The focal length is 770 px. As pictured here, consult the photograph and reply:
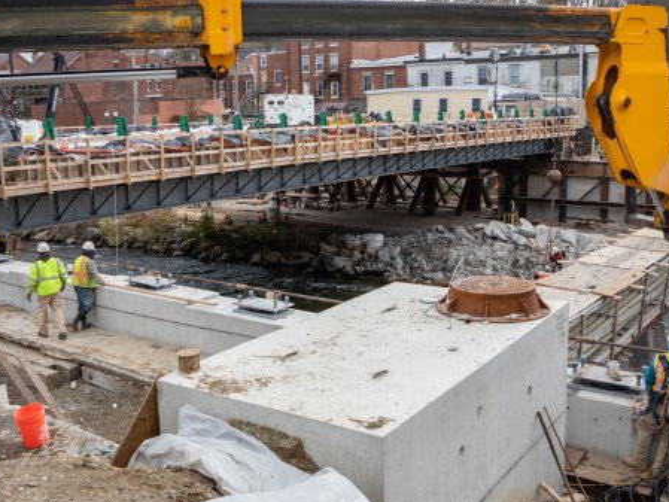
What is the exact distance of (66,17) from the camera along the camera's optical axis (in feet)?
17.7

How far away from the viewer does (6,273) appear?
15.3 meters

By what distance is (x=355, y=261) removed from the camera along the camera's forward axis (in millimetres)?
34635

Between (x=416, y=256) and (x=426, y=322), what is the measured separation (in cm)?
2585

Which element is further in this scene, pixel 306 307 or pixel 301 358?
pixel 306 307

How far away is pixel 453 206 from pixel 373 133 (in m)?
16.5

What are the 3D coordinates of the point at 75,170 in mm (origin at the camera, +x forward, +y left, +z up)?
(19049, 6489, 2014)

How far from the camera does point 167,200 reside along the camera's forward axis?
22.0 meters

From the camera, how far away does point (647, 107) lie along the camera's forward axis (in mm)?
7702

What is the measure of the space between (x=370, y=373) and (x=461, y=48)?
220 ft

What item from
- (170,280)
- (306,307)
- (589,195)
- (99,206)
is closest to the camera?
(170,280)

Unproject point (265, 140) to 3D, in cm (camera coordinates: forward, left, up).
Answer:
(2539, 227, 365)

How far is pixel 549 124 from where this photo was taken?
43216 mm

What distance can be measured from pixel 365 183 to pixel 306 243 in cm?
1127

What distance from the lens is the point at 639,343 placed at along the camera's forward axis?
1996cm

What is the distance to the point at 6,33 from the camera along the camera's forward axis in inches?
205

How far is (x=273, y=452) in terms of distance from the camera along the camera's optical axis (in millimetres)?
6628

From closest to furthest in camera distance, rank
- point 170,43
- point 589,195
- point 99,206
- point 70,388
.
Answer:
1. point 170,43
2. point 70,388
3. point 99,206
4. point 589,195

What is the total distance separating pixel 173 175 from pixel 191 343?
9.44 meters

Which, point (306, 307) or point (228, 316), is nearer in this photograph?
point (228, 316)

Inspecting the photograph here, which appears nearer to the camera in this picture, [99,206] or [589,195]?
[99,206]

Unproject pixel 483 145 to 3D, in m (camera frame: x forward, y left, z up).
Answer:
(36.43, -6.98, 4.97)

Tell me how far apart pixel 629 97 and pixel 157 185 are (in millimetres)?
15977
